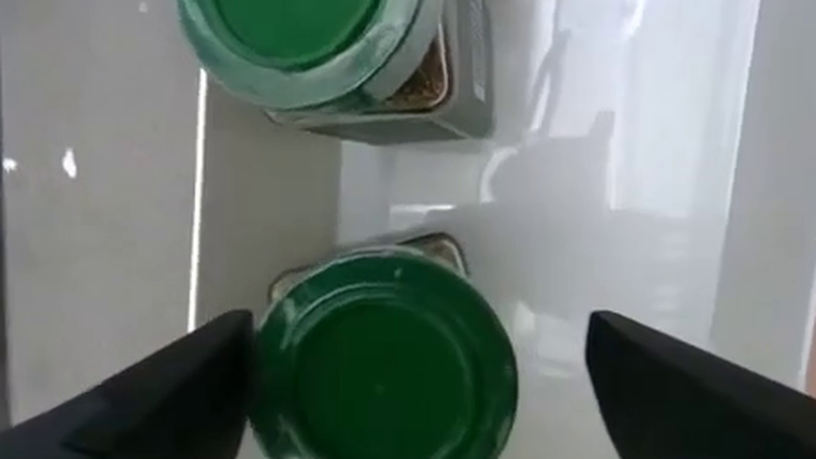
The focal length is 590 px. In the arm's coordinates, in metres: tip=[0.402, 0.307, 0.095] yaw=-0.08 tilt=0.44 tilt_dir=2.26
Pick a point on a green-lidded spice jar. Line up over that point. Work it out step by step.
Green-lidded spice jar: pixel (383, 382)
Going straight down, the gripper lands at: (427, 341)
Offset right in the picture ≈ -0.003 m
Offset up in the picture ≈ -0.002 m
Picture right, in the arm's axes = (cos(yaw), sin(yaw)) = (cos(-0.08), sin(-0.08)) = (0.997, -0.080)
Picture up, in the arm's axes = (-sin(yaw), cos(yaw)) = (0.080, 0.997)
Move = offset right × picture right + offset up × picture up = -0.003 × (0.997, -0.080) + (-0.002) × (0.080, 0.997) = (-0.003, -0.002) m
Goal = tip + move = (0.402, 0.307) + (-0.003, -0.002) = (0.399, 0.305) m
Distance to move = √((-0.003)² + (-0.002)²) = 0.004 m
Already lined up (within 0.02 m)? 0.004 < 0.02, so yes
